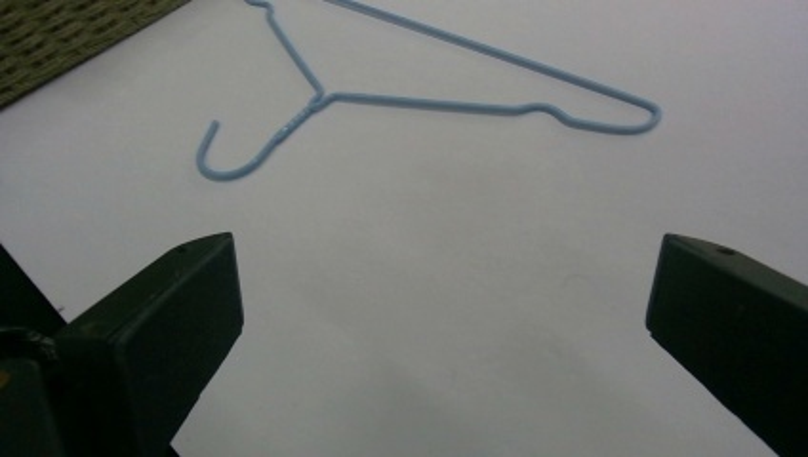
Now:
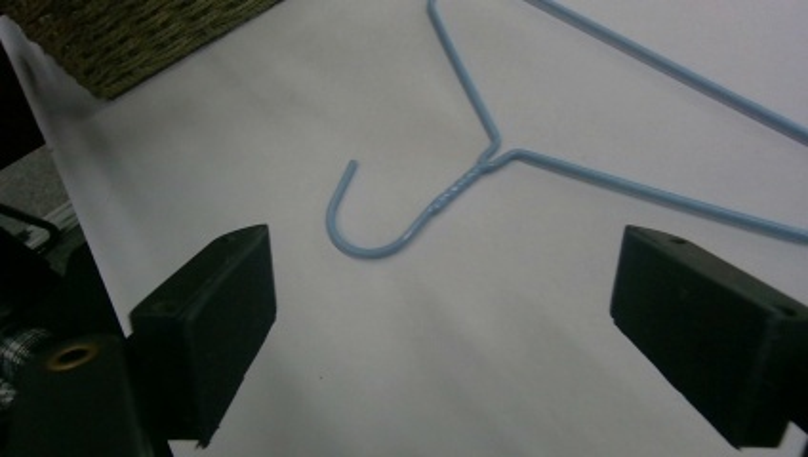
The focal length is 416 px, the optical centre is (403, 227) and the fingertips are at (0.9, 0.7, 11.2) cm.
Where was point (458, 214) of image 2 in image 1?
[296, 141]
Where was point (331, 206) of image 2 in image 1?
[200, 152]
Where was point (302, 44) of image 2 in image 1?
[166, 52]
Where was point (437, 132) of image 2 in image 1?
[276, 92]
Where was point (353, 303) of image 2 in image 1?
[219, 209]
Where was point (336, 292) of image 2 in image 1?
[205, 205]
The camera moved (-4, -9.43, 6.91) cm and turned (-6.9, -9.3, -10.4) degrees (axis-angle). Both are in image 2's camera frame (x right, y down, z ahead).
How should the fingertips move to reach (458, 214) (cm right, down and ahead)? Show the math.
In image 1: (296, 141)
Lens distortion: small
Without the rotation = (296, 141) rotated by (6.9, 9.3, 10.4) degrees = (385, 78)
Parallax in y = 78 - 214 = -136 px
Pixels from centre = 78 - 227 = -149 px
Depth = (focal length · move down - pixels from centre · move ahead) / parallax = (416 · (-9.43) - (-149) · 6.91) / (-136) = (-3922.88 - (-1029.59)) / (-136) = -2893.29 / (-136) = 21.3 cm
Right of the camera = (x - centre x) · depth / focal length = (458 - 403) · 21.3 / 416 = 2.8 cm
Down from the camera = (y - centre y) · depth / focal length = (214 - 227) · 21.3 / 416 = -0.7 cm
From the fingertips = (right, down, depth) - fingertips = (2.8, -0.7, 21.3) - (0.9, 0.7, 11.2) = (1.9, -1.4, 10.1) cm
Would closing now pinch that exact spot? no
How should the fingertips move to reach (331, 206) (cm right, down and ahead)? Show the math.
In image 1: (200, 152)
Lens distortion: small
Without the rotation = (200, 152) rotated by (6.9, 9.3, 10.4) degrees = (293, 76)
Parallax in y = 76 - 206 = -130 px
Pixels from centre = 76 - 227 = -151 px
Depth = (focal length · move down - pixels from centre · move ahead) / parallax = (416 · (-9.43) - (-151) · 6.91) / (-130) = (-3922.88 - (-1043.41)) / (-130) = -2879.47 / (-130) = 22.1 cm
Right of the camera = (x - centre x) · depth / focal length = (331 - 403) · 22.1 / 416 = -3.8 cm
Down from the camera = (y - centre y) · depth / focal length = (206 - 227) · 22.1 / 416 = -1.1 cm
From the fingertips = (right, down, depth) - fingertips = (-3.8, -1.1, 22.1) - (0.9, 0.7, 11.2) = (-4.7, -1.8, 10.9) cm
Would closing now pinch that exact spot? no
